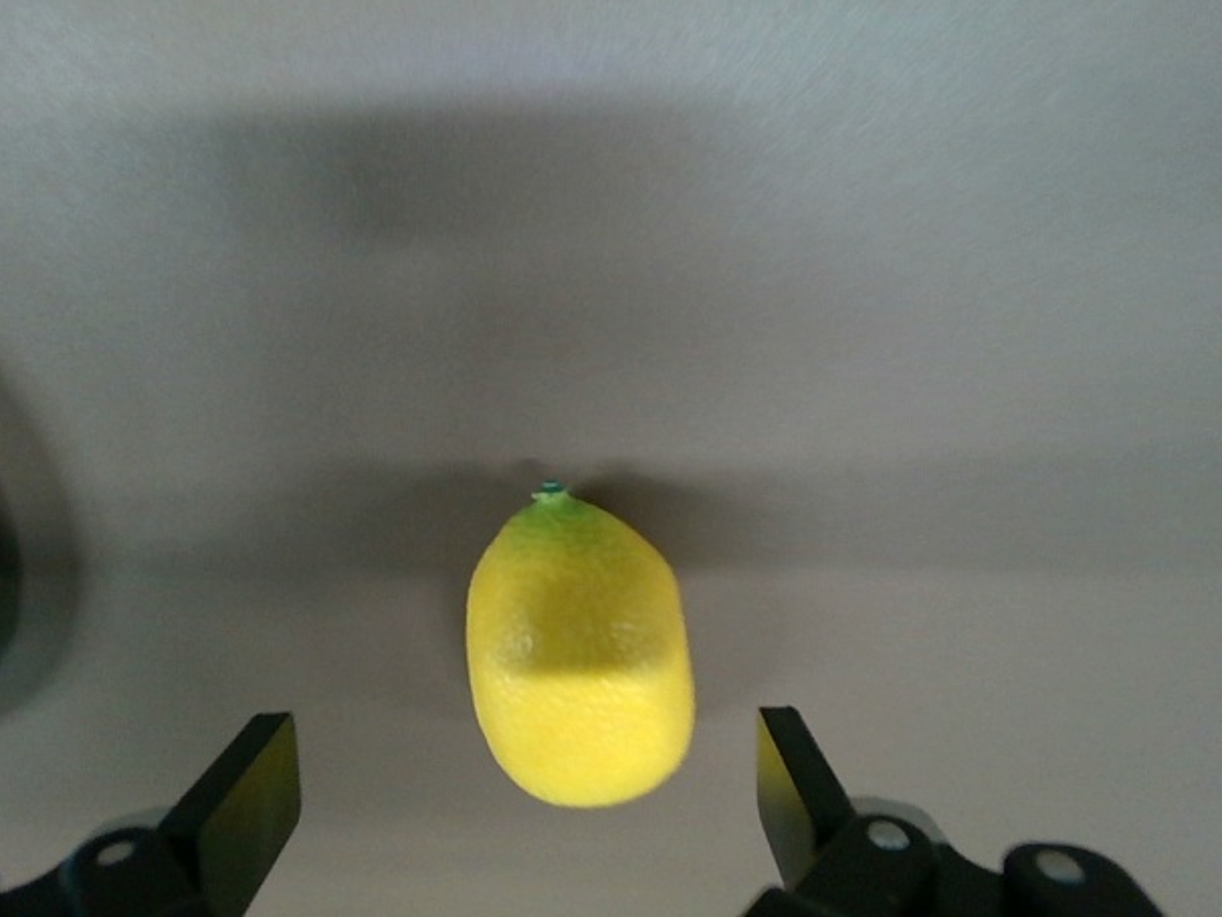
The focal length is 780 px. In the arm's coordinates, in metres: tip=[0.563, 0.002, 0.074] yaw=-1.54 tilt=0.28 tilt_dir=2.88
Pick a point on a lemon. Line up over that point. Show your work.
Lemon: at (578, 639)
Going straight down, the gripper lands at: (541, 652)
Offset right in the image ≈ 0.009 m
Offset up in the image ≈ 0.002 m
Image right, in the arm's axes = (cos(yaw), sin(yaw)) = (cos(-1.54), sin(-1.54)) = (0.031, -1.000)
Image up, in the arm's axes = (-sin(yaw), cos(yaw)) = (1.000, 0.031)
Move = offset right · image right + offset up · image up = 0.009 · (0.031, -1.000) + 0.002 · (1.000, 0.031) = (0.002, -0.009) m
New position = tip + move = (0.563, 0.002) + (0.002, -0.009) = (0.565, -0.007) m
Distance to move = √(0.002² + (-0.009)²) = 0.009 m
Lined up already (within 0.02 m)? 0.009 < 0.02, so yes
